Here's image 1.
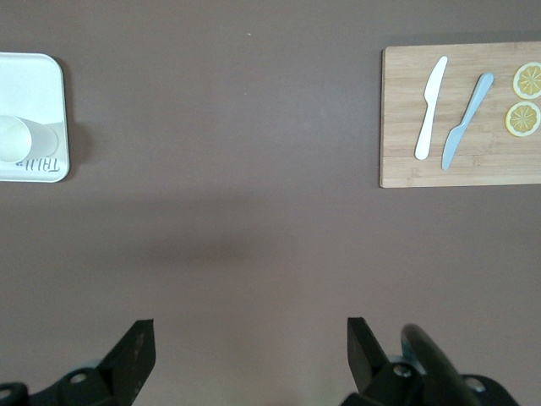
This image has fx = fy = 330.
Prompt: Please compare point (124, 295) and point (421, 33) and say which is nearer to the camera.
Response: Point (421, 33).

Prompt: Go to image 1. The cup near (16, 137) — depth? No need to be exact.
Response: 22 in.

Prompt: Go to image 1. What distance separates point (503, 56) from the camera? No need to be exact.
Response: 22 in.

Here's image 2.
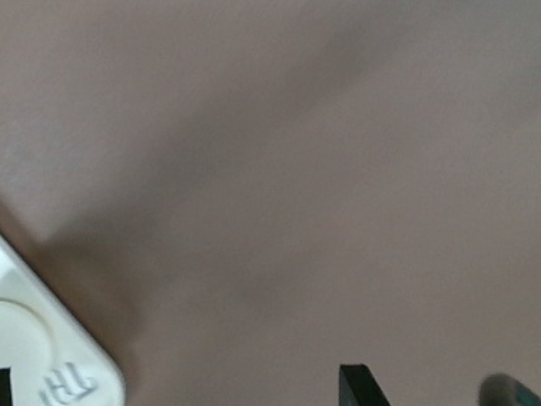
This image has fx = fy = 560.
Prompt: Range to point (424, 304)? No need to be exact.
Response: 12 in.

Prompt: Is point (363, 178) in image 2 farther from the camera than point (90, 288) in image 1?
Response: No.

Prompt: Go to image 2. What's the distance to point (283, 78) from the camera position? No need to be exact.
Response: 10 in.

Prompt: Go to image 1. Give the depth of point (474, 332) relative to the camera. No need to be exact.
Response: 25 in.

